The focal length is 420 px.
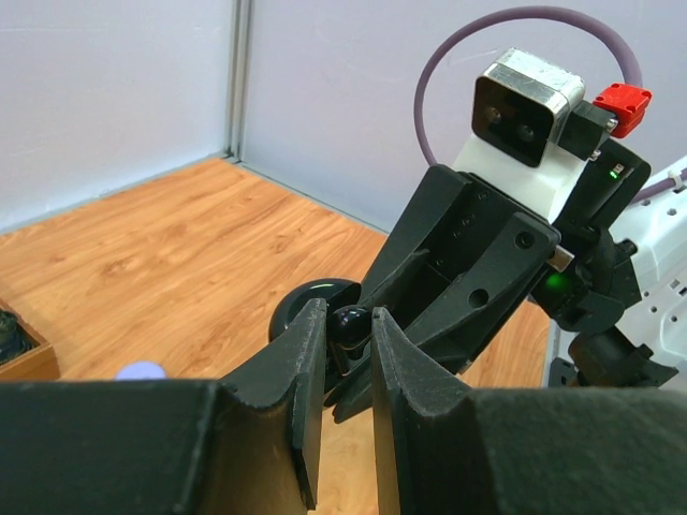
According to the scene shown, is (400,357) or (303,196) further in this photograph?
(303,196)

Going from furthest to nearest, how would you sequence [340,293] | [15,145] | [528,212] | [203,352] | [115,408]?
[15,145] → [203,352] → [528,212] → [340,293] → [115,408]

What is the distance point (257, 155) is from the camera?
0.942 m

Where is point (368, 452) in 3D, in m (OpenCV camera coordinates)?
(0.003, 0.028, 0.061)

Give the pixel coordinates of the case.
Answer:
(288,309)

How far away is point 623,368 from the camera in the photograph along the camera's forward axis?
406 millimetres

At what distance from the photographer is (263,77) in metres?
0.845

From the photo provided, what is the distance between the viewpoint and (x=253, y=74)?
852mm

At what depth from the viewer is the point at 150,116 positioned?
723mm

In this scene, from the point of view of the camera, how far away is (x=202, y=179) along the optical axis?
2.576 ft

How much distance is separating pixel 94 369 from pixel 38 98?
38.1 cm

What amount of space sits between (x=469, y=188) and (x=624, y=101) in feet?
0.244

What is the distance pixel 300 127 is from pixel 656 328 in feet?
2.294

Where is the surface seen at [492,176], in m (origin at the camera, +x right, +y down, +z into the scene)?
(0.072, -0.043, 0.213)

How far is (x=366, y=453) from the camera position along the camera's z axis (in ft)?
0.212

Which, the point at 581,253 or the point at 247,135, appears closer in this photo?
the point at 581,253

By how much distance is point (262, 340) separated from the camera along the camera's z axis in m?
0.508

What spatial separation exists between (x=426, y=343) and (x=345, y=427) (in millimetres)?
292
